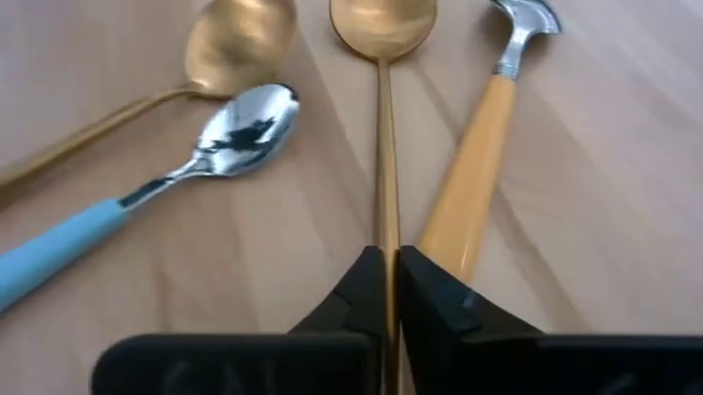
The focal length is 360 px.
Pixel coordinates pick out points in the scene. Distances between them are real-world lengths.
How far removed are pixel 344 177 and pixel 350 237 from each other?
24mm

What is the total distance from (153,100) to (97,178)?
3.5 cm

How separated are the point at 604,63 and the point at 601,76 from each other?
0.01 m

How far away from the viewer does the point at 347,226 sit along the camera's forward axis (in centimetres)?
11.9

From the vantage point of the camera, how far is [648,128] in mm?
150

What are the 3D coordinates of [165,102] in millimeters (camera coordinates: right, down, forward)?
(-73, -37, 137)

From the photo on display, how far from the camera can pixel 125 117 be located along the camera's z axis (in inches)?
5.07

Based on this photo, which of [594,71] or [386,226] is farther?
[594,71]

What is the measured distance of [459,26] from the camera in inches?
6.82

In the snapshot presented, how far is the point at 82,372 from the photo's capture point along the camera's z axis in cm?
9.3

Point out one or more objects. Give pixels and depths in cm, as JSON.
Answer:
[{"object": "polished gold-metal spoon", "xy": [383, 66], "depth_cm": 15.4}, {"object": "satin orange-handled spoon", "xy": [472, 175], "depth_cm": 12.3}, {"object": "smooth light-blue handle", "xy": [68, 241], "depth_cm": 10.2}]

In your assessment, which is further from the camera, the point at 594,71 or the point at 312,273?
the point at 594,71

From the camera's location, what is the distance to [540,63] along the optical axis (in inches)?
6.45

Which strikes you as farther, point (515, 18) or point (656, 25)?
point (656, 25)

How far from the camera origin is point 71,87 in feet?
0.45

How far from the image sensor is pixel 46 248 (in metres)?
0.10

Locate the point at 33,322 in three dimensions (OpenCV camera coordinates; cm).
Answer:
(-8.9, 3.5, 9.8)

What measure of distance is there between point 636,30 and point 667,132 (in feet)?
0.24
